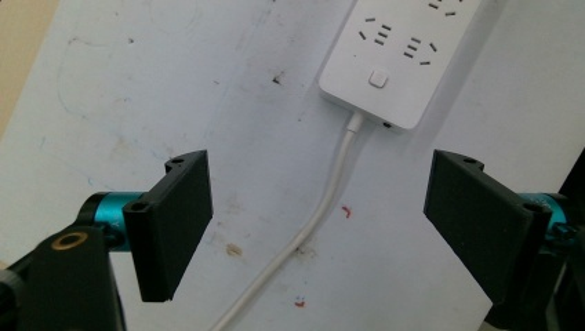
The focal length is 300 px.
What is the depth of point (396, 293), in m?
0.266
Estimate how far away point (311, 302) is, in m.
0.275
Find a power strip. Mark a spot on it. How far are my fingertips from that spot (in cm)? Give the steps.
Where the fingertips would meet: at (318, 185), depth ≈ 11.4 cm
Power strip: at (400, 36), depth ≈ 23.6 cm
Ahead = object depth − fingertip depth = 23.6 − 11.4 = 12.2 cm
Right of the fingertips ≈ 7.6 cm
Down from the fingertips ≈ -11.0 cm
Straight-line distance = √(ahead² + right² + down²) = √(12.2² + 7.6² + (-11.0)²) = 18.1 cm
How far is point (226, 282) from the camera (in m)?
0.286
